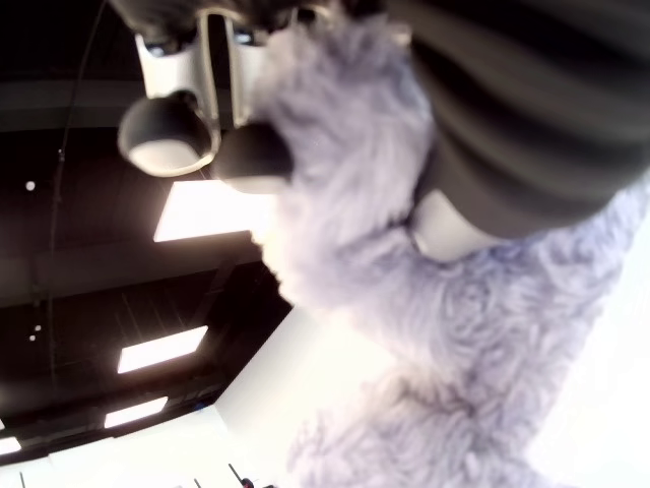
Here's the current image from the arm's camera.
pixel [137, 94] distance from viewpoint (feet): 8.6
